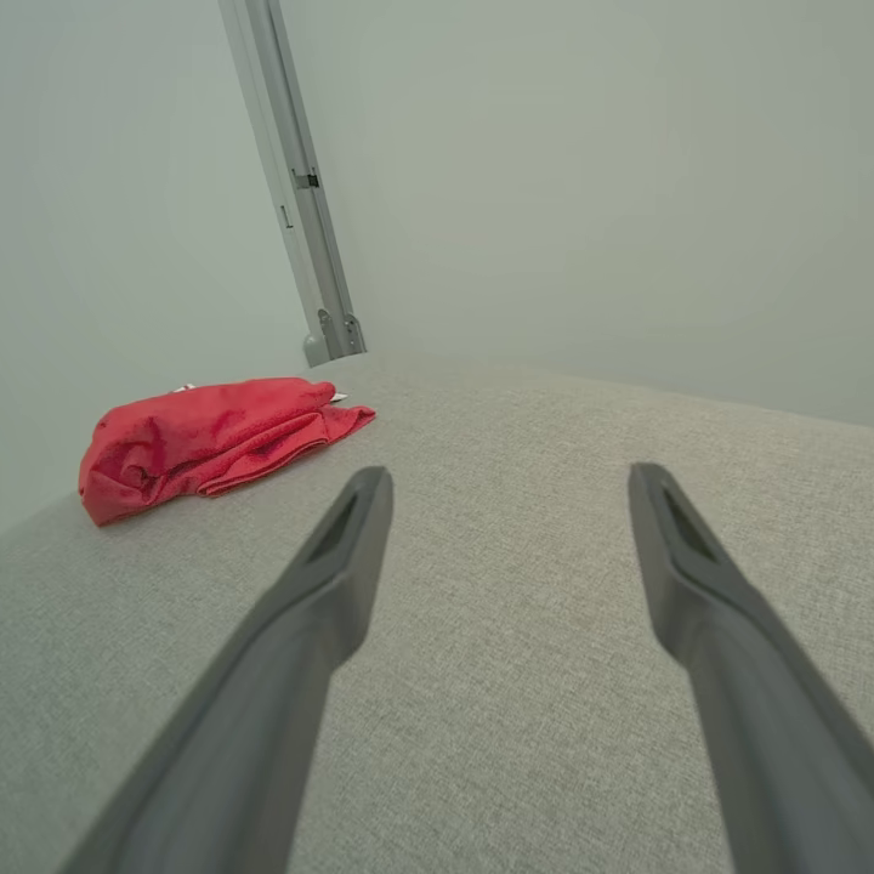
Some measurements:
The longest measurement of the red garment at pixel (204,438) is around 0.180 m.
